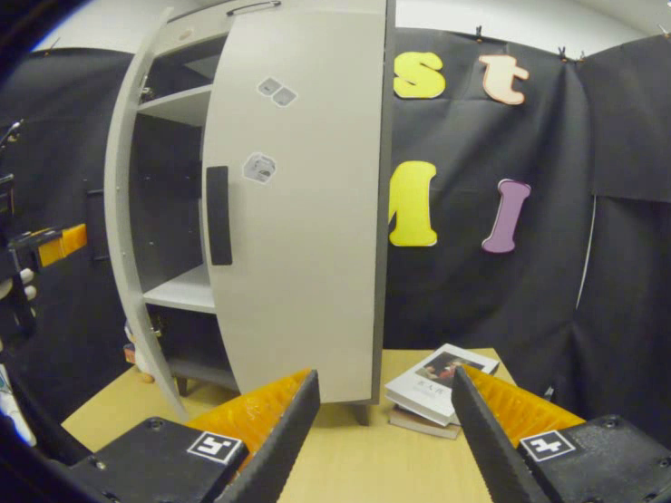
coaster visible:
no
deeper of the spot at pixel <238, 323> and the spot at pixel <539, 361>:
the spot at pixel <539, 361>
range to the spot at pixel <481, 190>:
0.879 m
